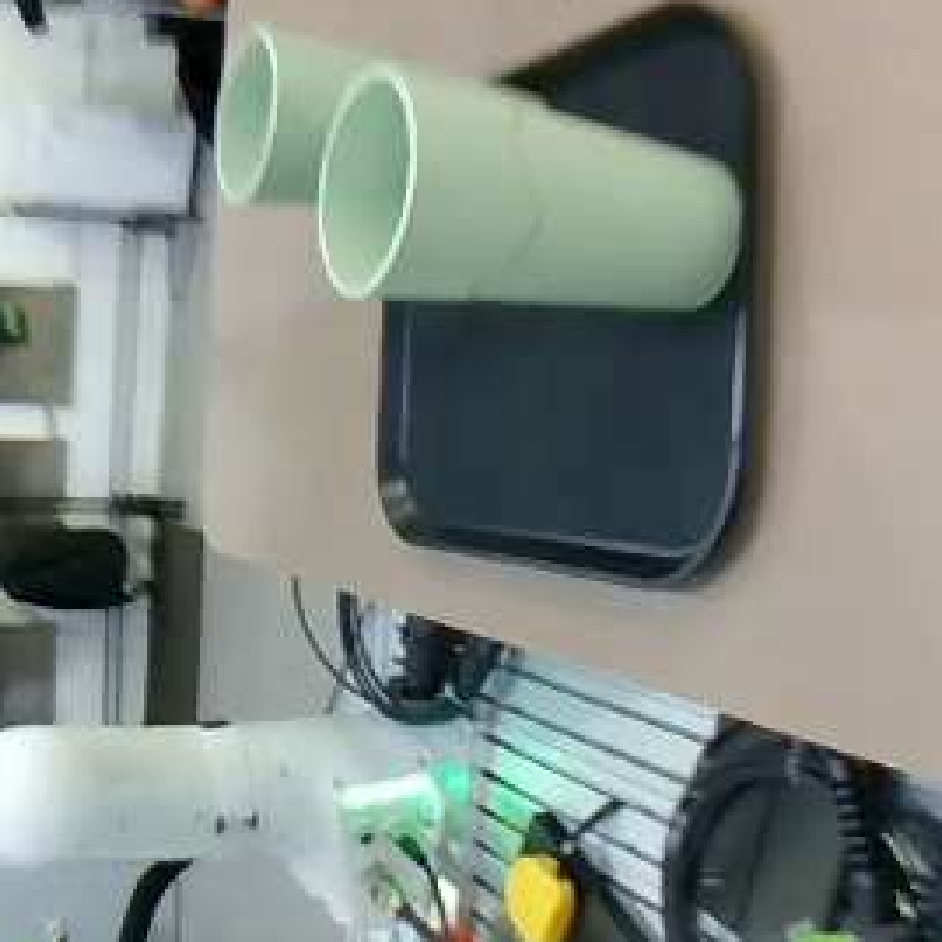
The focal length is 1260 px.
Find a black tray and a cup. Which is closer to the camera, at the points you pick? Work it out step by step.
Black tray: pixel (555, 439), depth ~ 63.0 cm
Cup: pixel (463, 194), depth ~ 42.7 cm
Comparison: 42.7 < 63.0
Closer to the camera: cup
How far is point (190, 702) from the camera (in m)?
4.298
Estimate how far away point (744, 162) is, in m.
0.488
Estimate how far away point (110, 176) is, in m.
3.982
